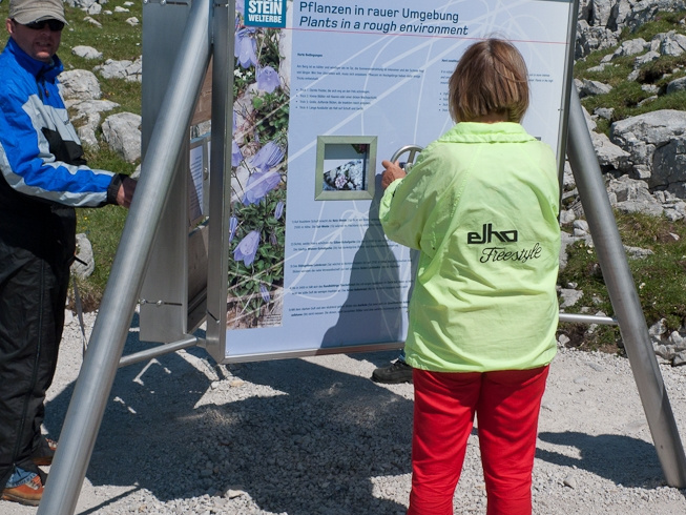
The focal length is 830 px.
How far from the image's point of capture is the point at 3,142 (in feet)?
11.9

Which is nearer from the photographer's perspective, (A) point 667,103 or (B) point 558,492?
(B) point 558,492

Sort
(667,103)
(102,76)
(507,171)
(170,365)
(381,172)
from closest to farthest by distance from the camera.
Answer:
(507,171) < (381,172) < (170,365) < (667,103) < (102,76)

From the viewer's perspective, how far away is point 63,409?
5260 millimetres

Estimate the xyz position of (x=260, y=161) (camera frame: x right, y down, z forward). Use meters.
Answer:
(-0.34, -0.39, 3.43)

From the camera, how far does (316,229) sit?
3646mm

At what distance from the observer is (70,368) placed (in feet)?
19.2

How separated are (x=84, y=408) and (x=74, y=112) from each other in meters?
11.5

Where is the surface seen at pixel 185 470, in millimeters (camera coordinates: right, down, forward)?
(-818, 1113, 4455)

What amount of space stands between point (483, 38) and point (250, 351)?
5.64ft

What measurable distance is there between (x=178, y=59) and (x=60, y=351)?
3.52 metres

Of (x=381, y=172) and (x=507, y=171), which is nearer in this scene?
(x=507, y=171)

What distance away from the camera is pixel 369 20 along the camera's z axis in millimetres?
3386

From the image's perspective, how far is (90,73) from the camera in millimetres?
17544

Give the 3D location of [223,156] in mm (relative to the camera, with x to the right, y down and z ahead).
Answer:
(-472, -403, 3341)

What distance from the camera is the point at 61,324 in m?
4.26

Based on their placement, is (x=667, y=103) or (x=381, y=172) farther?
(x=667, y=103)

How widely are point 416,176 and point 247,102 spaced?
2.63 feet

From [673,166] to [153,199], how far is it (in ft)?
25.7

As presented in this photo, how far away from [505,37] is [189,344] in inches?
76.0

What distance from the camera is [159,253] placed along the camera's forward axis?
399 cm

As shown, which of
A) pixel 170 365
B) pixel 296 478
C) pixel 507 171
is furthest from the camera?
pixel 170 365

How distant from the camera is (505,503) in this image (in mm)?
3231
